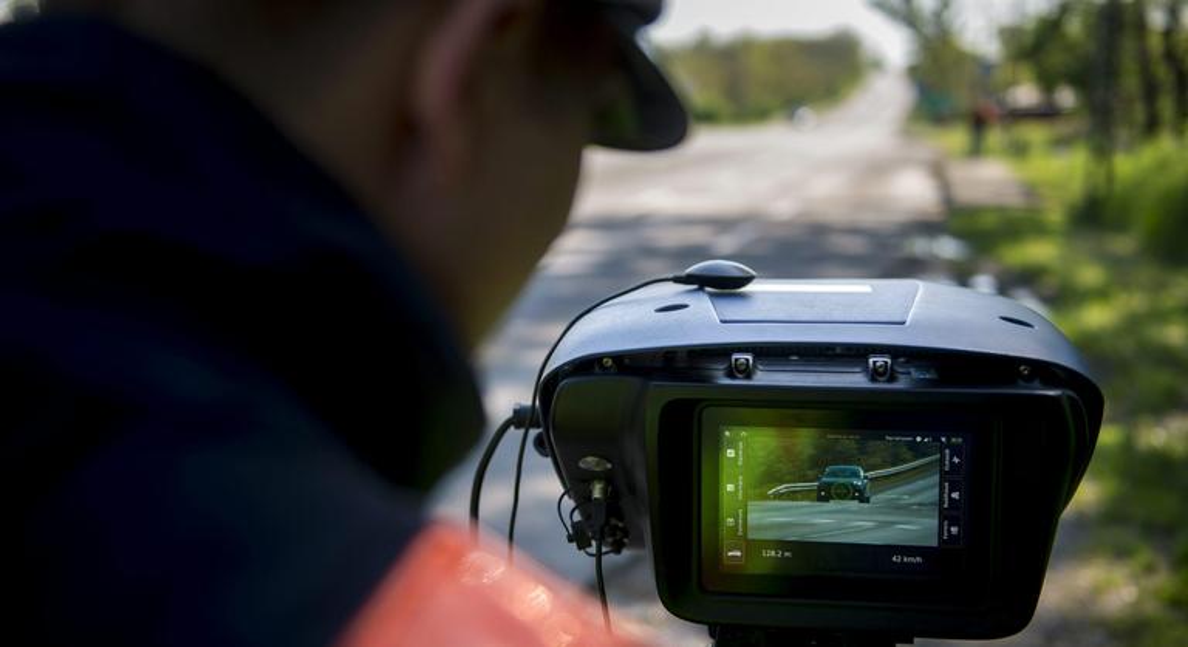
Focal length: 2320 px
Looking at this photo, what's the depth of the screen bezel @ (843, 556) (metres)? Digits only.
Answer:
1.27
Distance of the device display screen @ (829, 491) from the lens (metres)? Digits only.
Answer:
1.26
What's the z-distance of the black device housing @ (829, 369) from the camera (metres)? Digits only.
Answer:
1.22
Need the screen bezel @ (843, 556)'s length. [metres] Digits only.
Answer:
0.16
